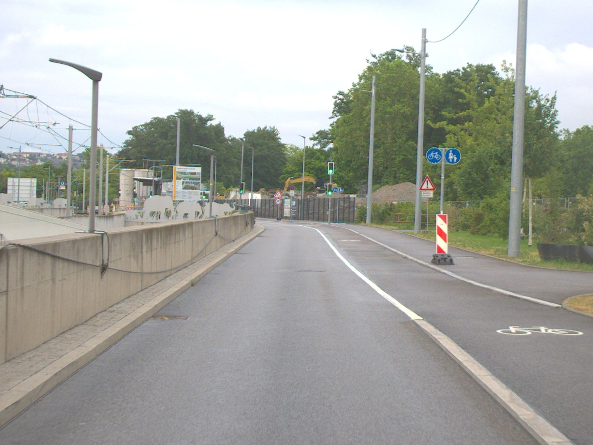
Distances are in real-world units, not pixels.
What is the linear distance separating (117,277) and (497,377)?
7291mm

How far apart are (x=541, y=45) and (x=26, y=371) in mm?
30818

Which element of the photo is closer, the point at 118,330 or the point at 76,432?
the point at 76,432

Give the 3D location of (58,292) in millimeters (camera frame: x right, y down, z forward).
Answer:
(-2326, 673, 13686)

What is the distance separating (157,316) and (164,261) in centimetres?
558

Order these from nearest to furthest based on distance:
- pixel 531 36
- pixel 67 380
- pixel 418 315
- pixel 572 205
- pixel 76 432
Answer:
pixel 76 432
pixel 67 380
pixel 418 315
pixel 531 36
pixel 572 205

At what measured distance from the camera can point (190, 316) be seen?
742 inches

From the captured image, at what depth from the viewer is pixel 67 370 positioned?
38.2 ft

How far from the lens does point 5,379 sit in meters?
11.0

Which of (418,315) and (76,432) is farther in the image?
(418,315)

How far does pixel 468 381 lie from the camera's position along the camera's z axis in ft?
39.7

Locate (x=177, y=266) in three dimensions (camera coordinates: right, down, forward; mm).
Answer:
(-2213, 817, 26106)

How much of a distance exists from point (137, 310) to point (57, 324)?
414 centimetres

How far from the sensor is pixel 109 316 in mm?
16989

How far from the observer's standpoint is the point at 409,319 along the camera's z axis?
61.2 ft

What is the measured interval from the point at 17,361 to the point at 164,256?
11576 mm

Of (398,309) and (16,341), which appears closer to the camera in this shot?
(16,341)

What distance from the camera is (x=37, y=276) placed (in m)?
12.7

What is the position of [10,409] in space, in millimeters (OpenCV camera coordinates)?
(-1962, 1277, 9632)

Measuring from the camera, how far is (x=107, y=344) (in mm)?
13854

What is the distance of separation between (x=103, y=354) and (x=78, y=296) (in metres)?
1.53

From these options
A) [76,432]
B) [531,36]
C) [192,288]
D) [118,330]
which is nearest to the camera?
[76,432]

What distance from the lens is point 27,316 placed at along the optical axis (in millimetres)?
12302
